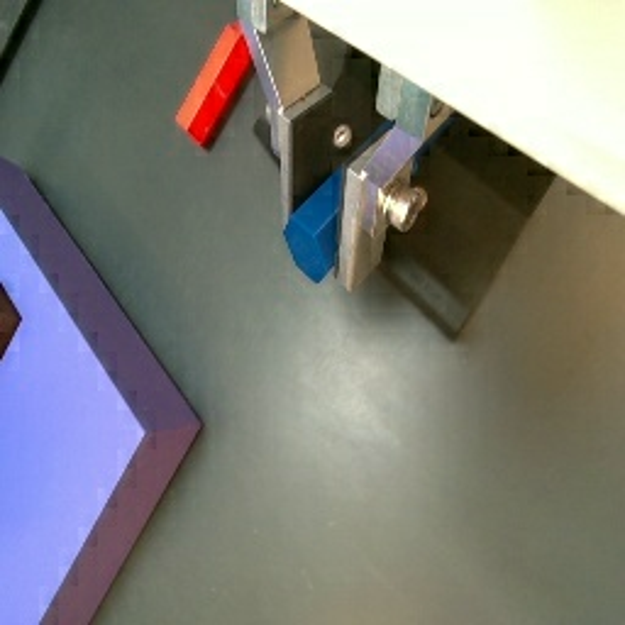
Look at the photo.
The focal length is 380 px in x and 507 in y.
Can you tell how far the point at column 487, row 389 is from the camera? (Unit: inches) 7.4 inches
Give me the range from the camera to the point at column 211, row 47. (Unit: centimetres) 26.5 centimetres
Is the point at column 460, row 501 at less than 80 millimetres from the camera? no
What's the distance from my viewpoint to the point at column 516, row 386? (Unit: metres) 0.185 metres
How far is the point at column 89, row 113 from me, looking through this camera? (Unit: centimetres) 29.5 centimetres
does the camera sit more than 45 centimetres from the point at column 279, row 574 no
